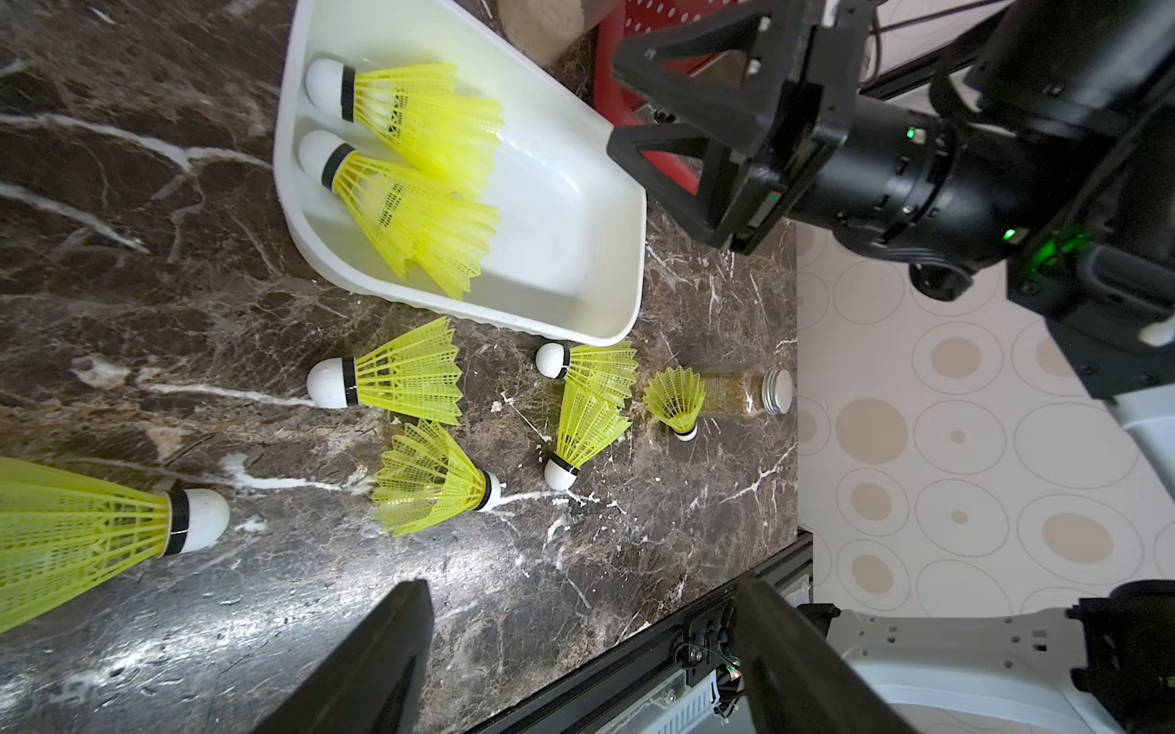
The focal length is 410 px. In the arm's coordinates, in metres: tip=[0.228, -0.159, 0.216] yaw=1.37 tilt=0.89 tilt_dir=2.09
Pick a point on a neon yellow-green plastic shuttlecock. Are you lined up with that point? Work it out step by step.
Neon yellow-green plastic shuttlecock: at (430, 480)
Spot straight below the gripper: (346, 474)
Error right in the picture ≈ 0.051 m
Error up in the picture ≈ -0.009 m
Picture right, in the arm's axes = (cos(yaw), sin(yaw)) = (cos(1.37), sin(1.37)) = (0.199, 0.980)
Picture up, in the arm's axes = (-sin(yaw), cos(yaw)) = (-0.980, 0.199)
Move = error right × picture right + error up × picture up = 0.051 × (0.199, 0.980) + (-0.009) × (-0.980, 0.199) = (0.019, 0.048) m
Target = tip + move = (0.228, -0.159) + (0.019, 0.048) = (0.247, -0.111) m
Distance to move = √(0.019² + 0.048²) = 0.052 m
Lined up (within 0.02 m)? 0.052 ≥ 0.02, so no
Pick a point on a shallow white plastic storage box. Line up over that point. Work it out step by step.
Shallow white plastic storage box: at (557, 286)
Spot straight below the gripper: (346, 474)
Error right in the picture ≈ 0.158 m
Error up in the picture ≈ 0.133 m
Picture right, in the arm's axes = (cos(yaw), sin(yaw)) = (cos(1.37), sin(1.37)) = (0.199, 0.980)
Picture up, in the arm's axes = (-sin(yaw), cos(yaw)) = (-0.980, 0.199)
Move = error right × picture right + error up × picture up = 0.158 × (0.199, 0.980) + 0.133 × (-0.980, 0.199) = (-0.099, 0.181) m
Target = tip + move = (0.228, -0.159) + (-0.099, 0.181) = (0.129, 0.022) m
Distance to move = √((-0.099)² + 0.181²) = 0.206 m
Lined up before moving (within 0.02 m)? 0.206 ≥ 0.02, so no
